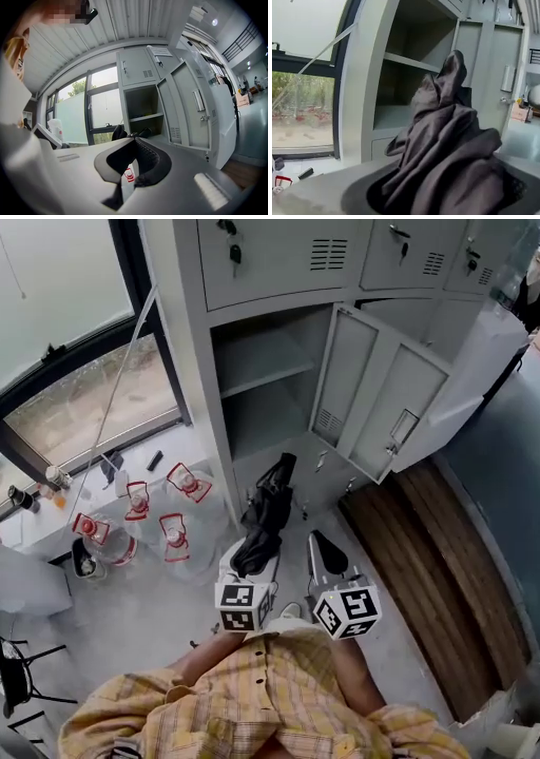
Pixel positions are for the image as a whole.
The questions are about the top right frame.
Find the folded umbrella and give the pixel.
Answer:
(451, 157)

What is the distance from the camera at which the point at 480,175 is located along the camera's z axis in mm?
69

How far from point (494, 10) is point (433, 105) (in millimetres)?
808

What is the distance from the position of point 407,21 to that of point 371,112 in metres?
0.536

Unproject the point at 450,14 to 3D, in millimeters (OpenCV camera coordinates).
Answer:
(146, -340, 354)

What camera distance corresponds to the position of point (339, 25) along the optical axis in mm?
737

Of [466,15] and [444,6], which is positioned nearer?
[444,6]

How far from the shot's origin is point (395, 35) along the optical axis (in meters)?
0.660

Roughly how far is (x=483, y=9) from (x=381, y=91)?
0.709 metres

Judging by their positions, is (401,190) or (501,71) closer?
(401,190)

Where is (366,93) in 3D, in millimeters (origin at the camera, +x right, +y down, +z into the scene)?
(-94, -31, 297)

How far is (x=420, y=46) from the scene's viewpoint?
0.579 meters

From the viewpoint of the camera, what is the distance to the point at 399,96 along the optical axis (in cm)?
73.2

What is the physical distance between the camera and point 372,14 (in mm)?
326

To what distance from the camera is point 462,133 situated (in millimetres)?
90

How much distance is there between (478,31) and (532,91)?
15.11 inches

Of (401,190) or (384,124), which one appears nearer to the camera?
(401,190)

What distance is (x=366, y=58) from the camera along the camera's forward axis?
30.3 centimetres
